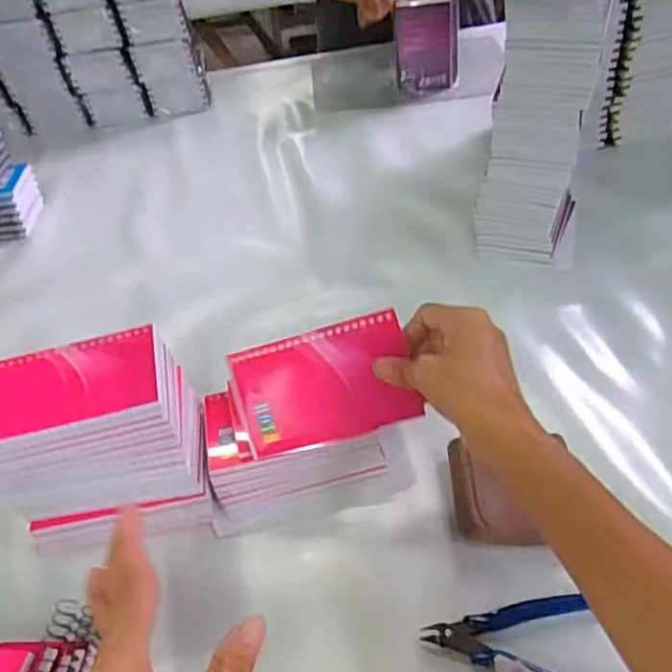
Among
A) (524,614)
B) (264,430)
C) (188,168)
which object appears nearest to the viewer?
(524,614)

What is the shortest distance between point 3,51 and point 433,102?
26.57 inches

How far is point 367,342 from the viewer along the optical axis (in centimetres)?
46.6

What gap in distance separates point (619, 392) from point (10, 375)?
47.5cm

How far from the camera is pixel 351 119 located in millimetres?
1090

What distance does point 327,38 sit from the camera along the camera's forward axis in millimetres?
1346

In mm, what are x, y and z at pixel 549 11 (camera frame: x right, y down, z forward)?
(178, -269, 557)

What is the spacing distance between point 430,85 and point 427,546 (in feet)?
2.728

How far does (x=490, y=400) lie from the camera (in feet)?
1.285

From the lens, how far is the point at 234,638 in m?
0.303

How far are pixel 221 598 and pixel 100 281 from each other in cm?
44.3

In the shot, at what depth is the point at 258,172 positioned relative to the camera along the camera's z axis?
97.9cm

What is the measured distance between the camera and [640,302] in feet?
2.121

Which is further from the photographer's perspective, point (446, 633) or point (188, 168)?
point (188, 168)

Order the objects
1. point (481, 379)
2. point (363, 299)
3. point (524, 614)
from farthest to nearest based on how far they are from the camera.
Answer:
point (363, 299) → point (524, 614) → point (481, 379)

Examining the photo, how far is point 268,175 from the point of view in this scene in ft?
3.174

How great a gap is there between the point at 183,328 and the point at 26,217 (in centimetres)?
35.5

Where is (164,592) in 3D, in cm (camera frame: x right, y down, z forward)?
(-12.2, 18.1, 47.4)

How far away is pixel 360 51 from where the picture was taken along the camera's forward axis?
1.217 m

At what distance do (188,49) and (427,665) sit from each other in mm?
981

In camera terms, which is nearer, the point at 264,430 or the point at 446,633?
the point at 446,633

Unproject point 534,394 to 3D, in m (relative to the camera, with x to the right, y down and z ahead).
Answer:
(0.176, 0.052, 0.590)

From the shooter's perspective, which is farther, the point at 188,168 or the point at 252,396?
the point at 188,168
